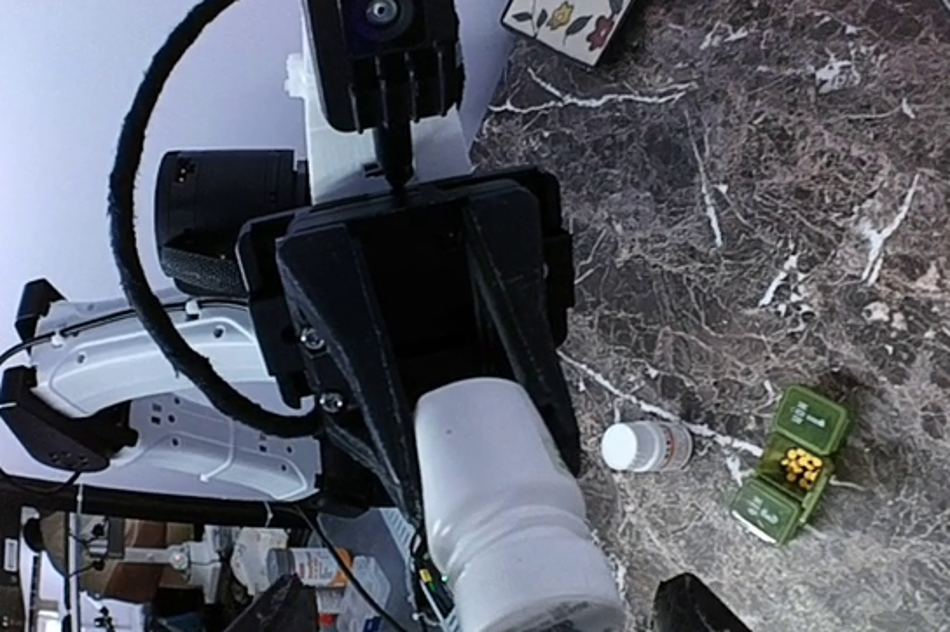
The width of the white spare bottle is 0.033 m.
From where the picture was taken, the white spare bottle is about 0.345 m away.
